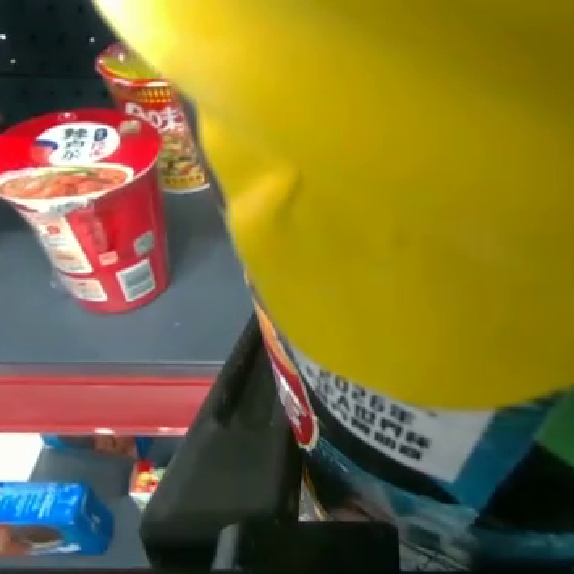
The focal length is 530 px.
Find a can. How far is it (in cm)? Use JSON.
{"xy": [144, 94], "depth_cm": 38.2}
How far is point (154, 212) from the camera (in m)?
0.32
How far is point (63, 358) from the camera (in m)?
0.33
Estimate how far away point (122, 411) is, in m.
0.33
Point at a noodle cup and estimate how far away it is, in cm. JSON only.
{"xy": [68, 164], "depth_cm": 29.4}
